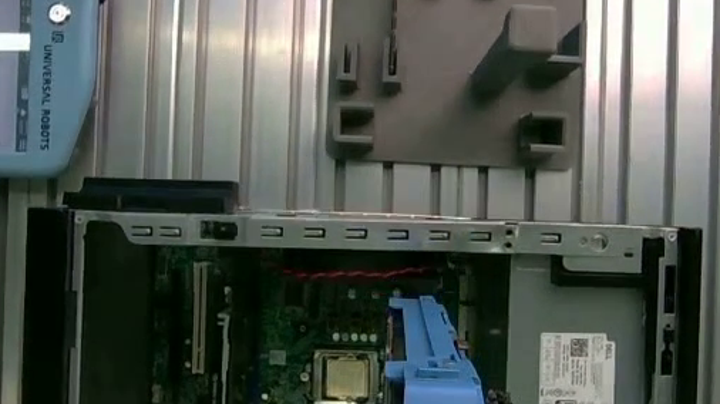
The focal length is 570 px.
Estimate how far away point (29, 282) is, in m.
0.29
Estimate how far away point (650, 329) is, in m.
0.31
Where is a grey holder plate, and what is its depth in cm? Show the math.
Pixel: (458, 27)
Edges: (332, 27), (584, 36)
Span in the image = sqrt((584 - 332)^2 + (36 - 27)^2) = 252 px
True span ≈ 19.9 cm
Distance from the camera = focal length * true span / span in the image = 570 * 19.9 / 252 = 45.0 cm
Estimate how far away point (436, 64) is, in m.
0.46
